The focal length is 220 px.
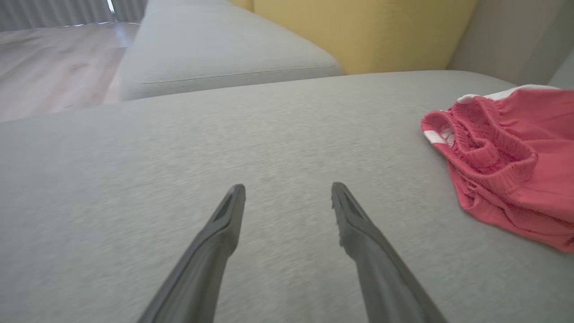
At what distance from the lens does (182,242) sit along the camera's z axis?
134 mm

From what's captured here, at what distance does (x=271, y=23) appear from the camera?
0.857 m

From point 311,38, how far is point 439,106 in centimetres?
64.0

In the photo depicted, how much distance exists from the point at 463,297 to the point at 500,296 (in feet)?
0.085

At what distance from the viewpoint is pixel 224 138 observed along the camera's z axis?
21.4 centimetres

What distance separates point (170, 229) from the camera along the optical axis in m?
0.141

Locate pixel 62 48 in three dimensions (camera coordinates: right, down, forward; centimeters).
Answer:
(-187.7, -102.0, 170.1)

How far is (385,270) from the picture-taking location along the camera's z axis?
0.208 feet

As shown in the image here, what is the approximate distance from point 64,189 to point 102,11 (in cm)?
364.0

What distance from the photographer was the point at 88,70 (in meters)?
1.346

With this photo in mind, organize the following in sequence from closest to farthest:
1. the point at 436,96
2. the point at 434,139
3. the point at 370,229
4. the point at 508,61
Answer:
the point at 370,229 < the point at 434,139 < the point at 436,96 < the point at 508,61

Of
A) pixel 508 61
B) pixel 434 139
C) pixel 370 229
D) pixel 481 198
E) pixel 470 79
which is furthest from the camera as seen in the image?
pixel 508 61

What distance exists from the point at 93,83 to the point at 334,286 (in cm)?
168.3

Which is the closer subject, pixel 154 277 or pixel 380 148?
pixel 154 277

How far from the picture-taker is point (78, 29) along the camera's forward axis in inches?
88.60

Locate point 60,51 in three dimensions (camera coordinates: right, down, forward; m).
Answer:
(-1.836, -0.963, 1.647)

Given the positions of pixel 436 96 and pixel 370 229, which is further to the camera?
pixel 436 96

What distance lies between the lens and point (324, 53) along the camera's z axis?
620 mm

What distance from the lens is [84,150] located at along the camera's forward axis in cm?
19.8

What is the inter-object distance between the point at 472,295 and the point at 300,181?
0.130m

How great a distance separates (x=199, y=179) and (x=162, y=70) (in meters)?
0.403

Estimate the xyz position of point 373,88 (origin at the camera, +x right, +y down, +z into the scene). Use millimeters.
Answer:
(132, -128, 336)

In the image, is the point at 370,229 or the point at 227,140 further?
the point at 227,140
